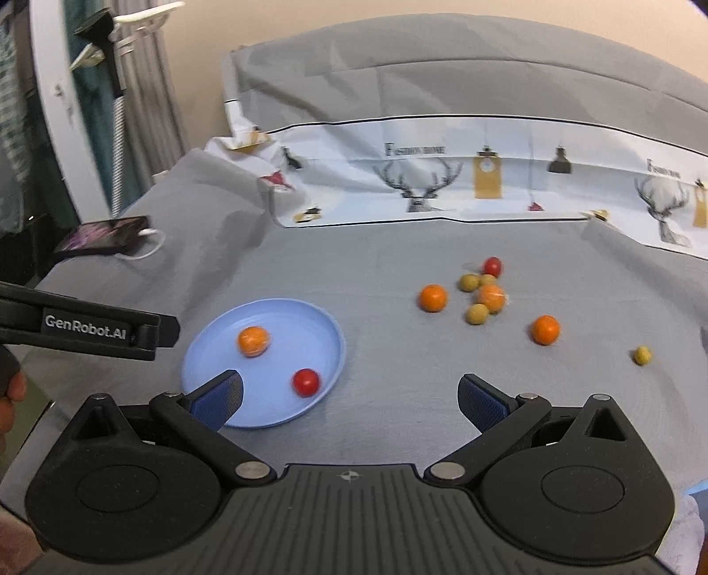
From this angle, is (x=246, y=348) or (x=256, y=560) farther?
(x=246, y=348)

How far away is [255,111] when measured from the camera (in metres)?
0.671

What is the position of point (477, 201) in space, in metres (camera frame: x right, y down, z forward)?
(0.269, -0.203, 0.652)

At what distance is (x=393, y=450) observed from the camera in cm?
29.6

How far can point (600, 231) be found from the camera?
1.607ft

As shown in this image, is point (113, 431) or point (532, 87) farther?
point (532, 87)

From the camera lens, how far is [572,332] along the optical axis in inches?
14.54

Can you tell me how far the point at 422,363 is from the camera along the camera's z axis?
377 mm

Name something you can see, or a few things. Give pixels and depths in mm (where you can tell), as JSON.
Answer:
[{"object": "blue plate", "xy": [208, 350], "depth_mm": 399}, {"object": "red tomato", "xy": [492, 266], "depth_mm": 464}, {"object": "phone", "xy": [104, 235], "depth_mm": 359}, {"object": "lone small fruit", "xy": [642, 355]}, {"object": "orange", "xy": [545, 330], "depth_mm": 359}]

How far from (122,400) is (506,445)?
36.8 cm

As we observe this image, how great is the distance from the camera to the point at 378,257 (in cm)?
55.2

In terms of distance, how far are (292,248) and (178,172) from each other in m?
0.253

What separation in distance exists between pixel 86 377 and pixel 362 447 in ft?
0.996

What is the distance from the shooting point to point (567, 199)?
1.942ft

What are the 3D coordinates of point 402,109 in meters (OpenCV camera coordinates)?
(0.107, -0.391, 0.607)

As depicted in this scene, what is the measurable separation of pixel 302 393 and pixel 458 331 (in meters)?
0.209

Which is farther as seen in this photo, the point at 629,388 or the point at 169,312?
the point at 169,312

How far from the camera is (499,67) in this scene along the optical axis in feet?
1.659
